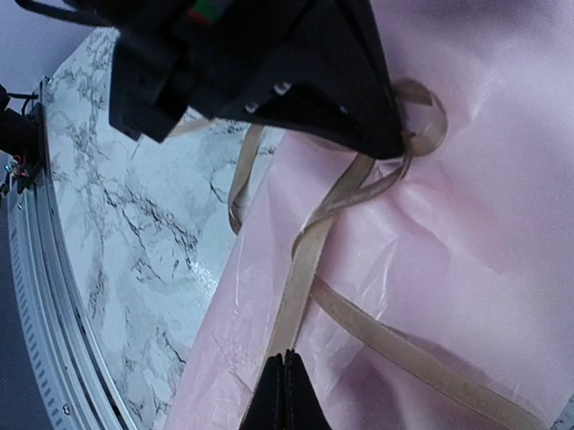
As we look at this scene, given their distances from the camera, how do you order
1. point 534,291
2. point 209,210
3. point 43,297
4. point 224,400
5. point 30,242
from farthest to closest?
1. point 30,242
2. point 43,297
3. point 209,210
4. point 224,400
5. point 534,291

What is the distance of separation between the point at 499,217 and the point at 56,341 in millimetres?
339

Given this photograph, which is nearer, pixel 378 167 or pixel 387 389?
pixel 387 389

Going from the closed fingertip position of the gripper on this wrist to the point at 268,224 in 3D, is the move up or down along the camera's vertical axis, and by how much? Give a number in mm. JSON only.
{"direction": "up", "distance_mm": 46}

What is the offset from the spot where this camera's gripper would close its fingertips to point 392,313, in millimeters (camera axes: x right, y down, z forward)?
(44, -11, 19)

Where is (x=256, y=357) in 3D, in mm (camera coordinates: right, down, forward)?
(-10, 63, 125)

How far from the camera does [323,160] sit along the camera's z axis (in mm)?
144

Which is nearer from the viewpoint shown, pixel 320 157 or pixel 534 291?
pixel 534 291

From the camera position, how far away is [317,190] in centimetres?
13.9

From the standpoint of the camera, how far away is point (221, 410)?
122 millimetres

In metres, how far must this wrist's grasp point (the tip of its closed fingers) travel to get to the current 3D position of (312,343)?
0.03

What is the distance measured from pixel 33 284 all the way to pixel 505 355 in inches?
15.51

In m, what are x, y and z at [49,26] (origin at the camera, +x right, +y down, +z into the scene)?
(-0.450, -0.364, 0.412)

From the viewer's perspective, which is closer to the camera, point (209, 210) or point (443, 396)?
point (443, 396)

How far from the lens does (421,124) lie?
0.380 feet

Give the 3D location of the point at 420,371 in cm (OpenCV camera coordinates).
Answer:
(5.4, 6.1, 10.0)

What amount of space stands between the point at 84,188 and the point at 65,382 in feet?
0.61

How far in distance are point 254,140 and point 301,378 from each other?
0.16 metres

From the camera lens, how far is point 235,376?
0.412ft

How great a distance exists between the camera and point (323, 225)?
5.05 inches

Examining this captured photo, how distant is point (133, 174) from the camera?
0.24 metres

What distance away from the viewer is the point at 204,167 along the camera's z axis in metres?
0.21

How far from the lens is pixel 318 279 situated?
0.12 m

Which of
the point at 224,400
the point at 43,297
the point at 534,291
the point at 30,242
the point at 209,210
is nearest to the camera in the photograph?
the point at 534,291

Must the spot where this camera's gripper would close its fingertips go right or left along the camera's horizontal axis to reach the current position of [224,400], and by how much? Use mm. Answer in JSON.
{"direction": "left", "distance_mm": 26}

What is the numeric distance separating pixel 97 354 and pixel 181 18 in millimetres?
242

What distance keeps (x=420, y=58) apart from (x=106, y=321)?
25.9 centimetres
